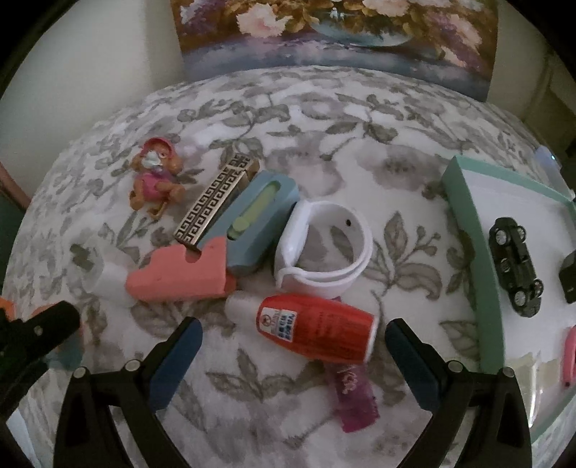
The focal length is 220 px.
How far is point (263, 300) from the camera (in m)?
0.104
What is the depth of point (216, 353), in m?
0.111
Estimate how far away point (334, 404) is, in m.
0.096
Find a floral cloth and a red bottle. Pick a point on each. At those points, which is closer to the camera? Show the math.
Floral cloth: at (370, 142), depth ≈ 17.0 cm
Red bottle: at (327, 330), depth ≈ 8.5 cm
Depths: 8.5 < 17.0
Closer to the camera: red bottle
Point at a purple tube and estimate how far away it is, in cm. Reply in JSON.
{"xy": [356, 408], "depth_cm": 8.7}
